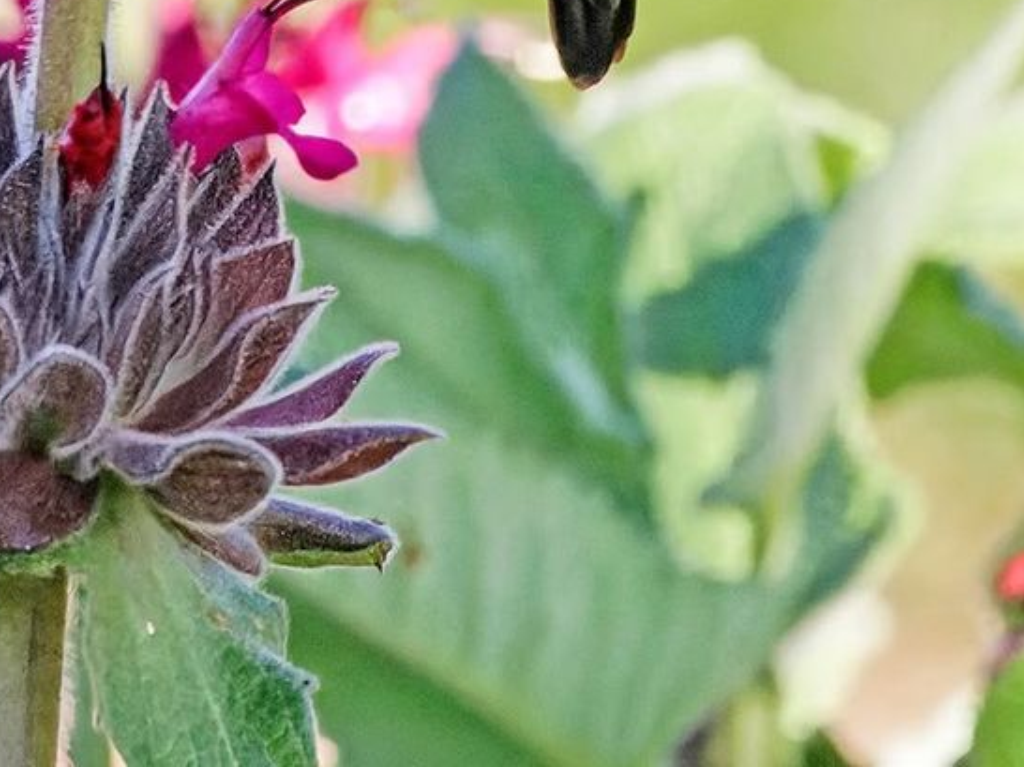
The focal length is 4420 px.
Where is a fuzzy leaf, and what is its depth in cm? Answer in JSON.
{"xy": [535, 229], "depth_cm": 54.4}
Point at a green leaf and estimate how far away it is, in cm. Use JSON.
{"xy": [873, 270], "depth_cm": 46.6}
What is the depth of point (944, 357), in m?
0.542
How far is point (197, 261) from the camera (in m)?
0.380
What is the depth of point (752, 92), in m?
0.557
